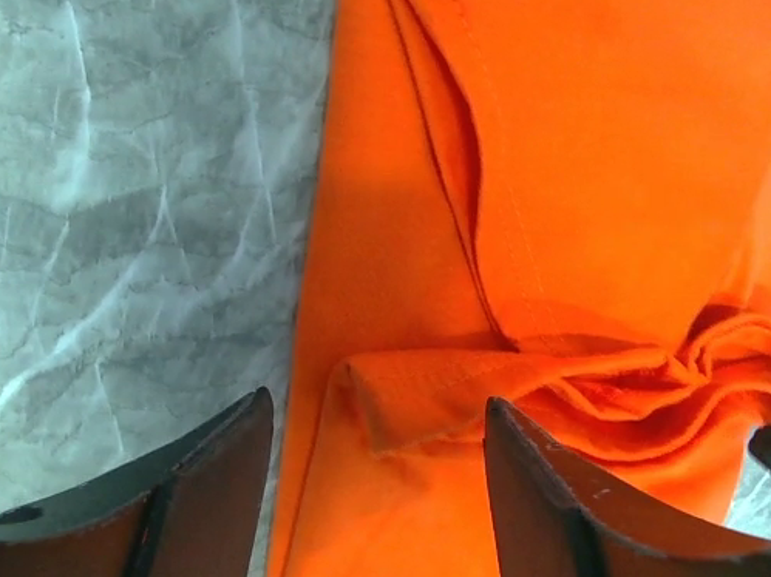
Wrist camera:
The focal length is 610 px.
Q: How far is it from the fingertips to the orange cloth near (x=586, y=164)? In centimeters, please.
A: about 9.5 cm
